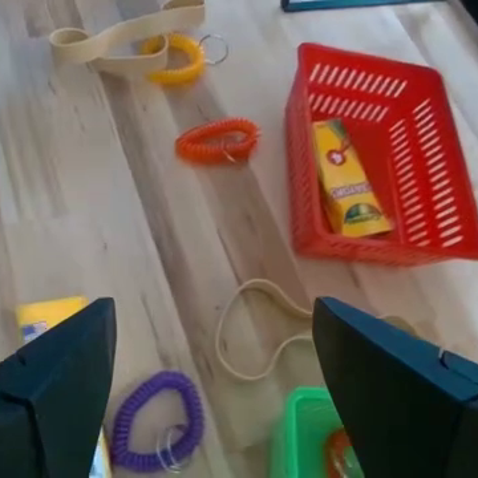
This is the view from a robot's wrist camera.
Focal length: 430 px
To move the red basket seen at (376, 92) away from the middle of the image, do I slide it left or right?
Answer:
Right
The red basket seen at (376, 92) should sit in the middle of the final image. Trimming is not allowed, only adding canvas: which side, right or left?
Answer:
Right
